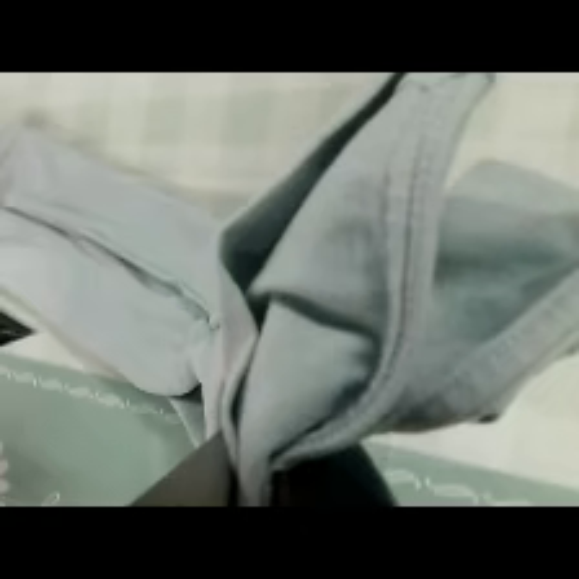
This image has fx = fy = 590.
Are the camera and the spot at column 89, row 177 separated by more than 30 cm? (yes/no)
Yes
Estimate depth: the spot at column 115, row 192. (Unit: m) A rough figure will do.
0.49 m
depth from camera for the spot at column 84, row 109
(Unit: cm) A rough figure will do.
53 cm
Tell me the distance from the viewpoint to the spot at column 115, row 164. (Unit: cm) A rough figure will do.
51 cm
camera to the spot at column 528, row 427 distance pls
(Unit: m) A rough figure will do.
0.34 m
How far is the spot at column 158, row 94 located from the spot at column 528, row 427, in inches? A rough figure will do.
15 in
